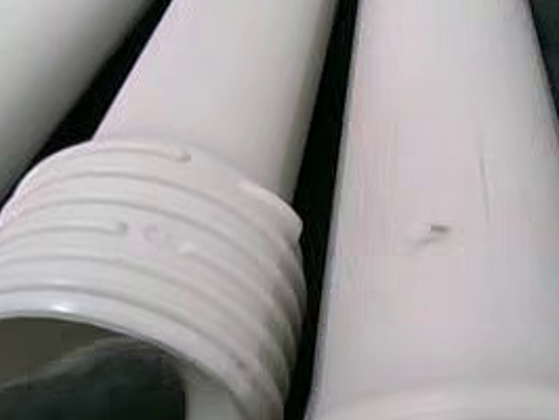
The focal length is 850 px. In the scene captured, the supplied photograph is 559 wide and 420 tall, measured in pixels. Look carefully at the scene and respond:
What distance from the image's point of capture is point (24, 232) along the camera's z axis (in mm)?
114

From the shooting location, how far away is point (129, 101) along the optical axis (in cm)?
14.5

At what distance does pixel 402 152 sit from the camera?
0.423 feet

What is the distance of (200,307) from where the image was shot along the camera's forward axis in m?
0.104

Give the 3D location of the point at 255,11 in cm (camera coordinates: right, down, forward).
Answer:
(-0.5, -3.9, 17.4)

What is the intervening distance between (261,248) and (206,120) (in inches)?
1.28

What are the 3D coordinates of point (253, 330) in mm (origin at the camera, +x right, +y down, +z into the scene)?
(-3, 15, 107)

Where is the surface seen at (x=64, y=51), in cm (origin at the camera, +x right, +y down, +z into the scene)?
(-4.8, -3.5, 19.8)

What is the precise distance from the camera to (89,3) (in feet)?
0.688

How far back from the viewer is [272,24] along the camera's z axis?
6.78 inches

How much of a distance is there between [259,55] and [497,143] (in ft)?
0.175

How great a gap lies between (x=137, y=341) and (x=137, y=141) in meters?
0.037

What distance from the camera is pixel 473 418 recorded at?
0.083 m

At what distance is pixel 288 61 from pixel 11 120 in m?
0.059

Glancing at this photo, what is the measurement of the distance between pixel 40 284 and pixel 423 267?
0.154ft

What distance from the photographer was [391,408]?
3.45 inches

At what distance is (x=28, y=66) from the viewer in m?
0.188
